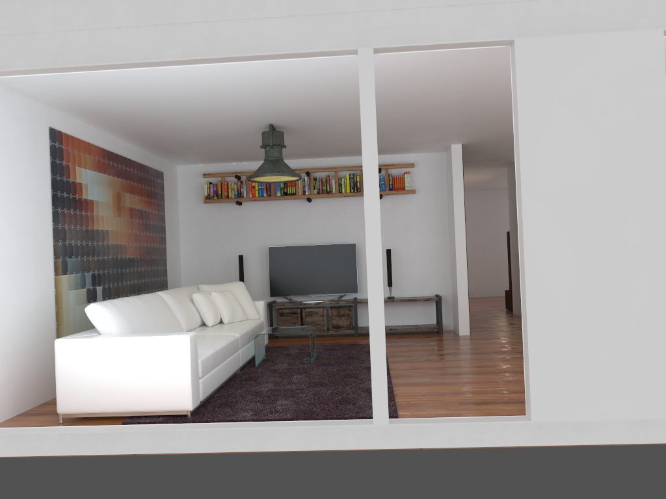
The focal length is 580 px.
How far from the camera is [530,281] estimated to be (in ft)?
10.3

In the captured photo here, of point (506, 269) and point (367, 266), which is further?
point (506, 269)

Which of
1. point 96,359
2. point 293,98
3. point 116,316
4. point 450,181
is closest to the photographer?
point 96,359

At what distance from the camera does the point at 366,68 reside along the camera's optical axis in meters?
3.21

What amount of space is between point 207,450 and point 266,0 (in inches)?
104

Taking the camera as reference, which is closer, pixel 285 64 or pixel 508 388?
pixel 285 64

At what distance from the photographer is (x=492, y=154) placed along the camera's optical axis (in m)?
8.53

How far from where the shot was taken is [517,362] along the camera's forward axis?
220 inches

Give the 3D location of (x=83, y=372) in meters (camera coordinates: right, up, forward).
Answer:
(-1.75, -0.87, 4.05)

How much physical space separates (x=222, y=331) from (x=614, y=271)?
371cm

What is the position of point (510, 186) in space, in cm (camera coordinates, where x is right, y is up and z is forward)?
(300, 107, 977)

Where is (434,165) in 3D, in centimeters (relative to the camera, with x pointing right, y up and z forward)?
(143, 119, 813)

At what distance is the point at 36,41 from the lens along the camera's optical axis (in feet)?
11.2

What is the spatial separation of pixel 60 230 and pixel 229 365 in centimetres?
190

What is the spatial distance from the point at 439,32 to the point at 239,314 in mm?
4089

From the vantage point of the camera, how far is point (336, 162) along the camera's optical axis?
8211mm

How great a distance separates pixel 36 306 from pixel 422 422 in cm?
330

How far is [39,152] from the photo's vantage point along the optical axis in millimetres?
4825

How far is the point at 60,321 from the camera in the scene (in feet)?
16.4

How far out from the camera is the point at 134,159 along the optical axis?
6824 millimetres

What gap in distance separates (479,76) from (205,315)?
3.57m

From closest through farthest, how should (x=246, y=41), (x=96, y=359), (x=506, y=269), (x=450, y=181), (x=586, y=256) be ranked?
(x=586, y=256) → (x=246, y=41) → (x=96, y=359) → (x=450, y=181) → (x=506, y=269)

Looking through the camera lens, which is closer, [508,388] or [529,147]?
[529,147]
